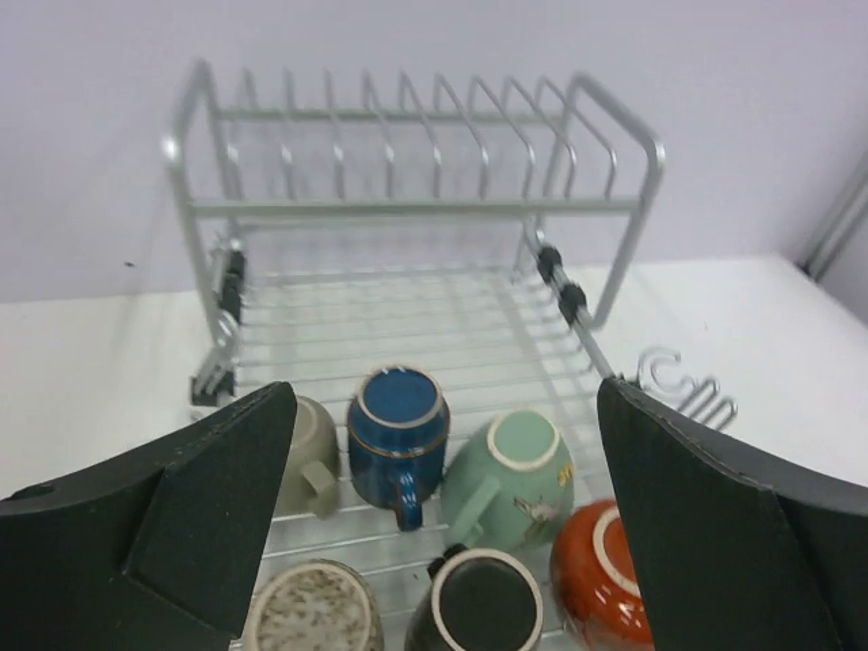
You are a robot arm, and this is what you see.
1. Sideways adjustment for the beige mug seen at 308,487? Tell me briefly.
Close to 3.2 inches left.
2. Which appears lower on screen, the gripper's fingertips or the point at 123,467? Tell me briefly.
In the photo, the point at 123,467 appears lower than the gripper's fingertips.
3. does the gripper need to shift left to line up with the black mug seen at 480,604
nope
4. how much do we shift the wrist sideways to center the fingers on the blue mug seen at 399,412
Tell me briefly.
Around 1.0 inches left.
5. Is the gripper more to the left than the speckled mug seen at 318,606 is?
nope
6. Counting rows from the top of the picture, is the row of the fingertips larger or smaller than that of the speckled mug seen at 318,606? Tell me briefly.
The row number is smaller for the fingertips.
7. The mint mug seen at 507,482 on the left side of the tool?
nope
